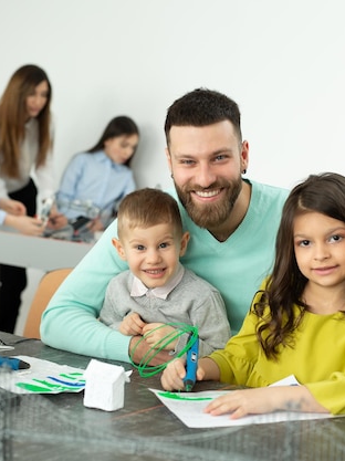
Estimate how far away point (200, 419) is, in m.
1.509
